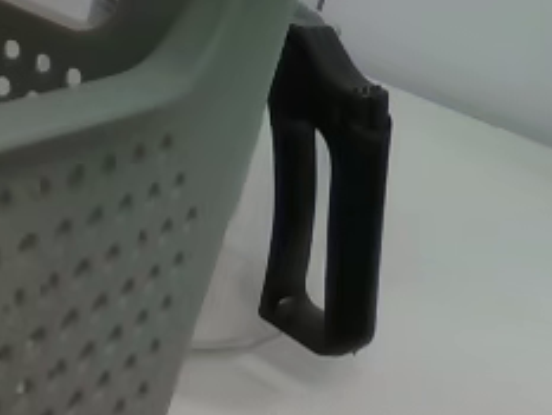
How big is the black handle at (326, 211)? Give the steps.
Actual size ≈ 10.9 cm
Edges: (320, 354), (335, 32)
Size in pixels = sqrt((335 - 320)^2 + (354 - 32)^2) = 322 px
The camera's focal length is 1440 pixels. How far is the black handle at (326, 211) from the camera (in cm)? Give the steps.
Distance from the camera = focal length * actual size / size in pixels = 1440 * 10.9 / 322 = 48.7 cm
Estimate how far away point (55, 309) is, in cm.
25.3
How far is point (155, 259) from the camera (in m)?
0.29
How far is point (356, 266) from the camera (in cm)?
47.9
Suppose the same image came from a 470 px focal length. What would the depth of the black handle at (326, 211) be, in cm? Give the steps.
Distance from the camera = focal length * actual size / size in pixels = 470 * 10.9 / 322 = 15.9 cm
